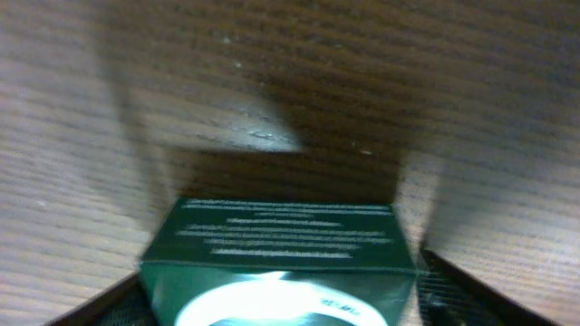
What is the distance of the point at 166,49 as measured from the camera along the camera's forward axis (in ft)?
0.21

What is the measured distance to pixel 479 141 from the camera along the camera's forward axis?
7.6cm

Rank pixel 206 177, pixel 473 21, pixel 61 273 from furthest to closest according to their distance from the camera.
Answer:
pixel 61 273, pixel 206 177, pixel 473 21

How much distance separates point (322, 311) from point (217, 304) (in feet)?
0.08

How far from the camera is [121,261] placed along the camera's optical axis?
0.334 feet

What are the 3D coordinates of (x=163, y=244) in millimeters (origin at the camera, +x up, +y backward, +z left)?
(-19, -68, 30)

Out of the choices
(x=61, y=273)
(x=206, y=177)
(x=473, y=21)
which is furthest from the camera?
(x=61, y=273)

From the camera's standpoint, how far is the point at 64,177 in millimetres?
83

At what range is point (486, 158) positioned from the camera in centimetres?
7.8

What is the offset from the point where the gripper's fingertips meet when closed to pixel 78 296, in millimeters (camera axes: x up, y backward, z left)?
(-18, -17, 81)

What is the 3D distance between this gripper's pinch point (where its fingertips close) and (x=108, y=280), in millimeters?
68

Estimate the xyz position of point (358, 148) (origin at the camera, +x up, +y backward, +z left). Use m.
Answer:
(0.004, -0.077, -0.017)

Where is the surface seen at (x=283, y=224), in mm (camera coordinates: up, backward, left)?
(-15, -75, 2)

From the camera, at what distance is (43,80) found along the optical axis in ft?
0.23

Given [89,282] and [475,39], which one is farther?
[89,282]

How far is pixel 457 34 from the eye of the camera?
0.06 metres

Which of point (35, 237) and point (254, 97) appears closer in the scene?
point (254, 97)

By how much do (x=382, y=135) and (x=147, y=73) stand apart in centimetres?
5.9

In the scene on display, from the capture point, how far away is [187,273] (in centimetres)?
6.3

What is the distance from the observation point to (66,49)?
6.5 centimetres

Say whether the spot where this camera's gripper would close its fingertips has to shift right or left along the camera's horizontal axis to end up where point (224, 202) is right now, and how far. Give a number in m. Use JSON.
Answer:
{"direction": "left", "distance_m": 0.018}

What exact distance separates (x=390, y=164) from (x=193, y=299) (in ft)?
0.19

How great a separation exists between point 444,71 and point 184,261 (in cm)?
7.1

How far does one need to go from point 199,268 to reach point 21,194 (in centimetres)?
6.7

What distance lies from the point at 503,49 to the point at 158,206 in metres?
0.10

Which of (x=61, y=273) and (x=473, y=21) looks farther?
(x=61, y=273)

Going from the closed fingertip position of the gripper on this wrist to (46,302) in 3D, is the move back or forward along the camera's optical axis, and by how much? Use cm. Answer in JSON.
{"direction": "forward", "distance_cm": 2.0}
